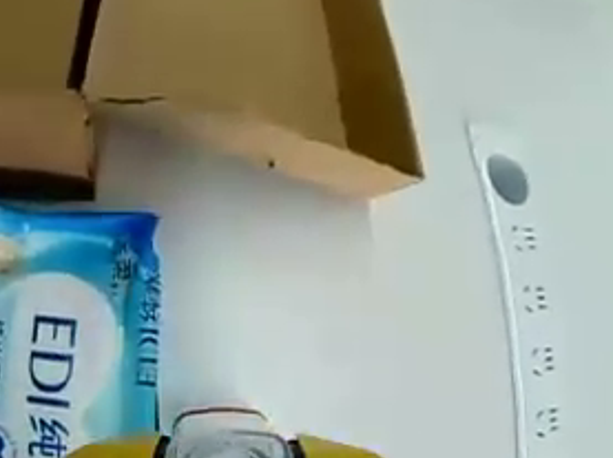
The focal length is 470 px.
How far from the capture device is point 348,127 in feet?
0.868

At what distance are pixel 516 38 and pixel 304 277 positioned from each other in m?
0.337

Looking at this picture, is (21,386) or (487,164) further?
(487,164)

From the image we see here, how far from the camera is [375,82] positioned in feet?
0.841

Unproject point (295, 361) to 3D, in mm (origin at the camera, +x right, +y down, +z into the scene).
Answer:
(-4, 65, 223)

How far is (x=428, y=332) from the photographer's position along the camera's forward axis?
0.838ft

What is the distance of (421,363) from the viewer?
0.248 metres

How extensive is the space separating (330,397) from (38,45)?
0.254 meters

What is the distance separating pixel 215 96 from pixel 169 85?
0.026 metres

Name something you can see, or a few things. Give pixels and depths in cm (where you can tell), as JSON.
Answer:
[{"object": "brown cardboard shoe box", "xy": [87, 14]}, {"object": "blue wet-wipe pack", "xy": [25, 368], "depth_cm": 14.9}]

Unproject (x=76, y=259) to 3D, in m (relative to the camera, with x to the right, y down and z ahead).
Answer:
(-0.092, 0.013, 0.172)

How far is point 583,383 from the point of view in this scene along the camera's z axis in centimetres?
29.2

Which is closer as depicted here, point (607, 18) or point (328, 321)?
point (328, 321)

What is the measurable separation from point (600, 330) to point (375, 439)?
22.1 cm

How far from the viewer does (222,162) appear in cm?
24.3

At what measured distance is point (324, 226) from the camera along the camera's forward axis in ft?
0.827

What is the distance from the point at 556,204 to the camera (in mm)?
336

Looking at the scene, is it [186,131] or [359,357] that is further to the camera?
[359,357]
